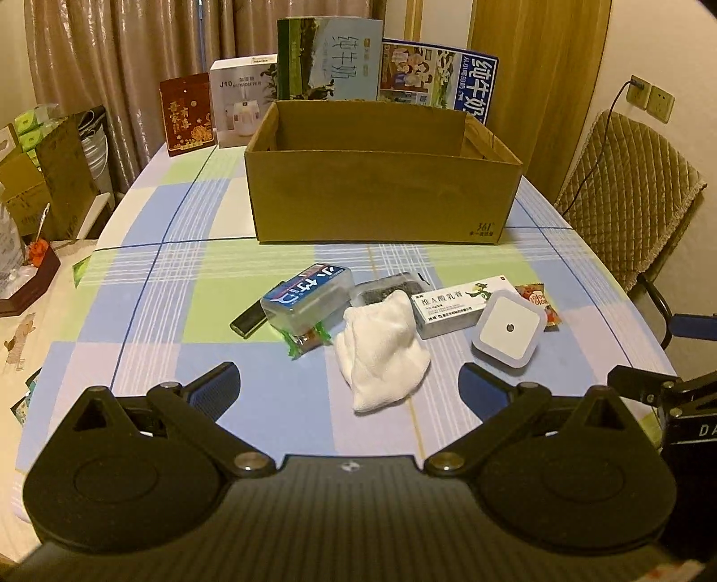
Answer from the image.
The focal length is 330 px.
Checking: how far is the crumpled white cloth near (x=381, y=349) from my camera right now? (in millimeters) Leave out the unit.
266
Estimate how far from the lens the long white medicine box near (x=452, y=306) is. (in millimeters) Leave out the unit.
322
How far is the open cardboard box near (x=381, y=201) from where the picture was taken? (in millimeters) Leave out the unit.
381
